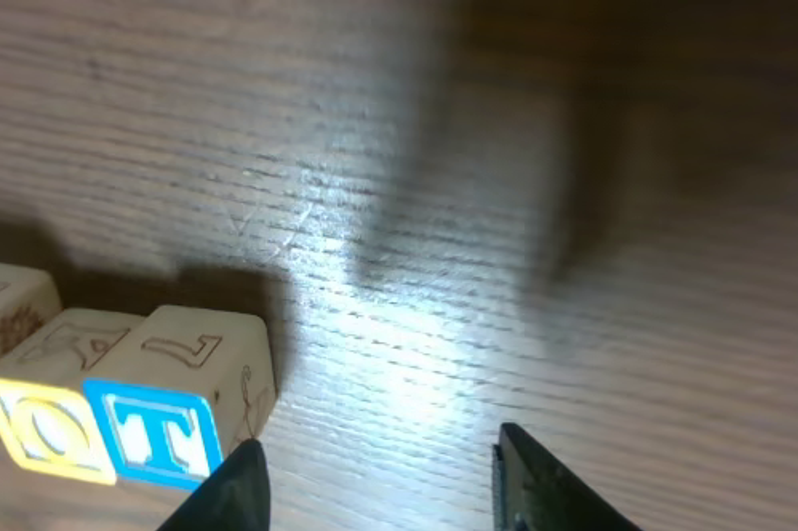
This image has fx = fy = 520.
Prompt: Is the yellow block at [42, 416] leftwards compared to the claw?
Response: yes

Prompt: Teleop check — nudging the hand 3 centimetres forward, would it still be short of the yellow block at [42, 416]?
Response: no

